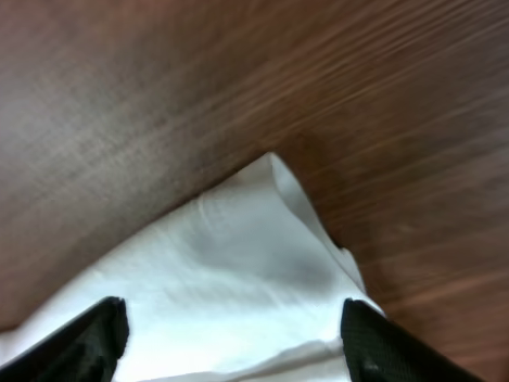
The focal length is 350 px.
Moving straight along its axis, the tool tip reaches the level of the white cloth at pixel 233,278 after 0.023 m.
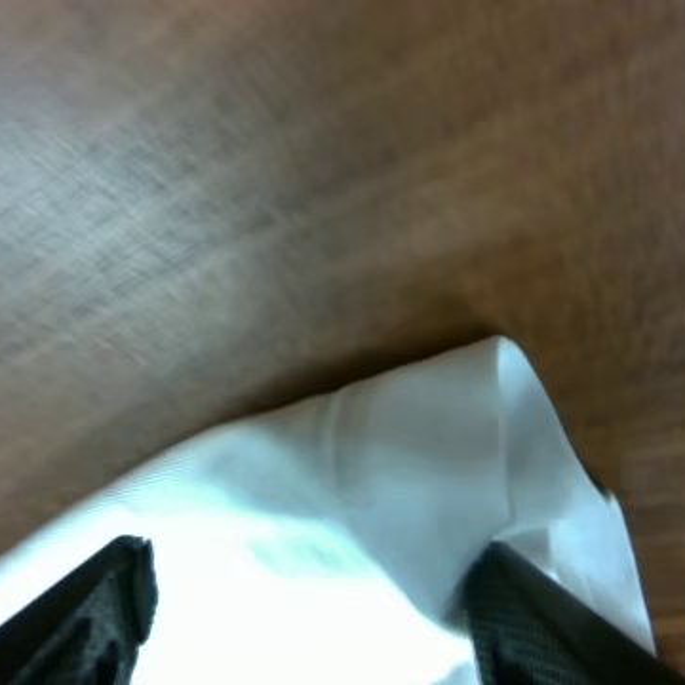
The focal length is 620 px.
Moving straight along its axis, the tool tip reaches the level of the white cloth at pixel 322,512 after 0.007 m.
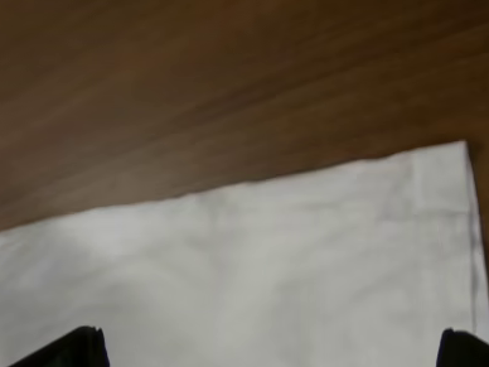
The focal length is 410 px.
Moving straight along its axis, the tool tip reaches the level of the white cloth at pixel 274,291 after 0.140 m.
